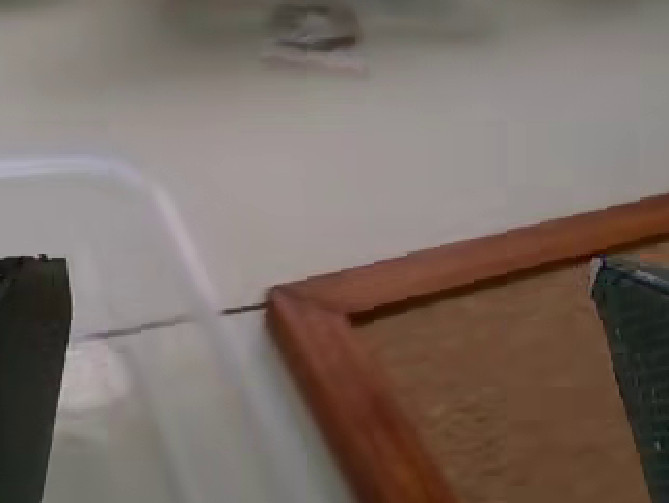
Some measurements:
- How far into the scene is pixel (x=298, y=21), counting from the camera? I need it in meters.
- around 0.370 m
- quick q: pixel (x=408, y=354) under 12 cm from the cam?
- no
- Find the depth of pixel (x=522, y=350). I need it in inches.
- around 10.1 in
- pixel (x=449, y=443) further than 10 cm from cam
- yes
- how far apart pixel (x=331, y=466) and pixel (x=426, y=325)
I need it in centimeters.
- around 6.1 cm
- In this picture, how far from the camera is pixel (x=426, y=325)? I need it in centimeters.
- around 25.4 cm
